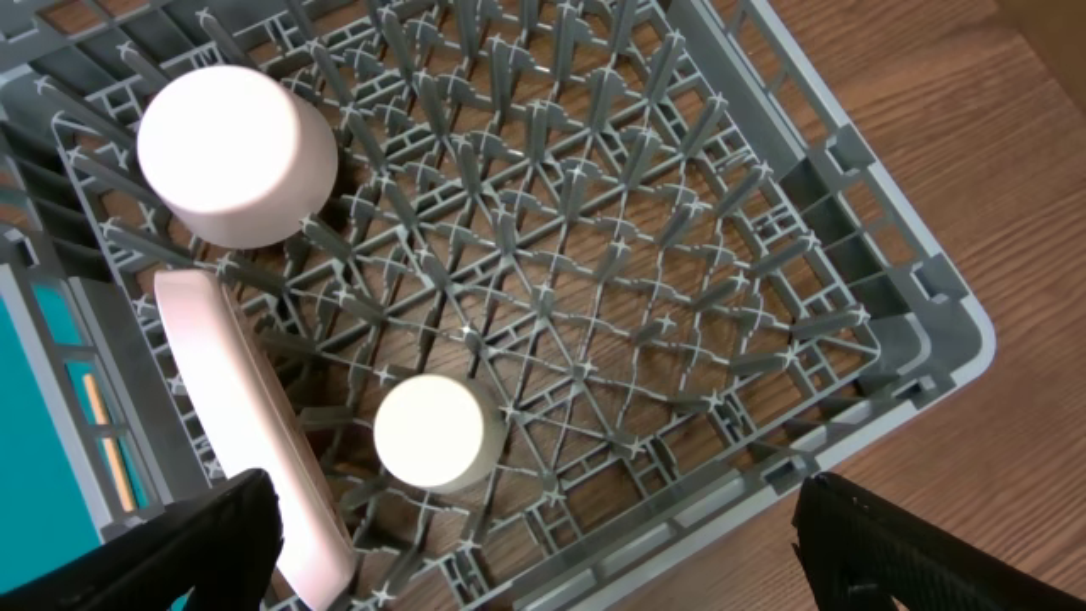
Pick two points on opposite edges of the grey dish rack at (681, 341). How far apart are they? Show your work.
True size ≈ 55.3 cm
Edge pixels: (77, 304), (978, 304)
Size in the image = 978 - 77 = 901 px
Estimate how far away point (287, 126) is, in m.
0.336
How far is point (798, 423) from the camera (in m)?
0.385
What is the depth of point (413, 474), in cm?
28.2
